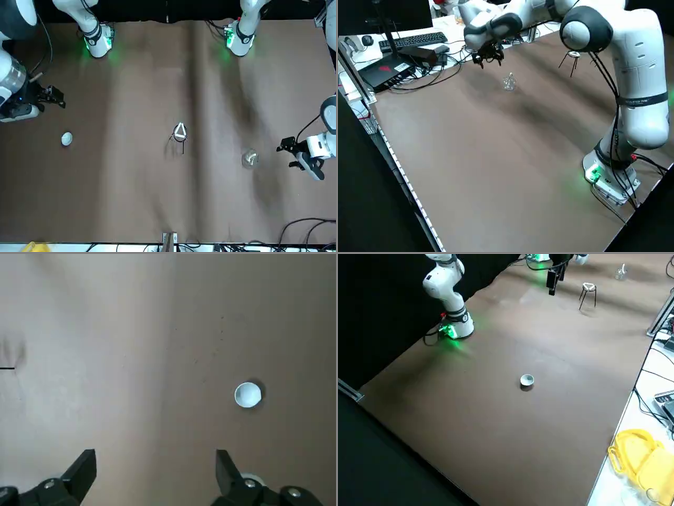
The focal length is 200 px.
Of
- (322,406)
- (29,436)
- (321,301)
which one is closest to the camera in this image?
(321,301)

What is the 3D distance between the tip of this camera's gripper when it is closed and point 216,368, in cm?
41.5

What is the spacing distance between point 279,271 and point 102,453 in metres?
0.681

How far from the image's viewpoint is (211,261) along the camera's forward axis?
499 millimetres

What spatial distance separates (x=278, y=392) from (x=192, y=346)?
0.259 metres

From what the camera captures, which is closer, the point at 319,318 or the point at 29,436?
the point at 319,318

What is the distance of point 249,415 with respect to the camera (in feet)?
1.805

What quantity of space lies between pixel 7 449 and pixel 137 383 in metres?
0.470

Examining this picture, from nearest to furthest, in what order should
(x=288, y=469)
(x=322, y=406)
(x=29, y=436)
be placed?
(x=322, y=406)
(x=288, y=469)
(x=29, y=436)

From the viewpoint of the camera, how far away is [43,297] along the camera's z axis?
0.547 m

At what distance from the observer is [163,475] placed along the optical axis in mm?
598

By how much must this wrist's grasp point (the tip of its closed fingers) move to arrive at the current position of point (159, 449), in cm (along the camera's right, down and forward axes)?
(-1.7, 14.2, 43.1)

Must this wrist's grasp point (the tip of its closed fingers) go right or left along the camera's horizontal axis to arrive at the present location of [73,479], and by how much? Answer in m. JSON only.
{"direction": "left", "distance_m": 0.042}

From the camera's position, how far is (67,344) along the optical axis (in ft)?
1.842

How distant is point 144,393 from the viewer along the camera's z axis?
0.565m

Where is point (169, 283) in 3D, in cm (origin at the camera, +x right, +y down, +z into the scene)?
(0.2, -24.9, 51.5)

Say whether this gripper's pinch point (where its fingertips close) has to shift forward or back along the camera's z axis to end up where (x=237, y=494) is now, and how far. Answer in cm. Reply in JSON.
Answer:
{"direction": "back", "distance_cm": 6.7}

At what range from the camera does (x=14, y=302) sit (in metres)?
0.556

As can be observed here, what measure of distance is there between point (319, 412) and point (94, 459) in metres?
0.597

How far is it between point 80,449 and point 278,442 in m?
0.571

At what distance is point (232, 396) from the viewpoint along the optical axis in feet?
1.789

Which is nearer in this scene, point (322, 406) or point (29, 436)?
point (322, 406)

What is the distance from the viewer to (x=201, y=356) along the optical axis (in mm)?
537

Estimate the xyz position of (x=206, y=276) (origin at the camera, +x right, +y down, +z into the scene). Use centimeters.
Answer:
(9.5, -26.2, 50.5)

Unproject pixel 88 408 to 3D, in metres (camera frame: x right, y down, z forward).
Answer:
(-0.232, 0.079, 0.586)

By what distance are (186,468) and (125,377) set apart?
0.316m

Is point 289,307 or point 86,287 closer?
point 289,307
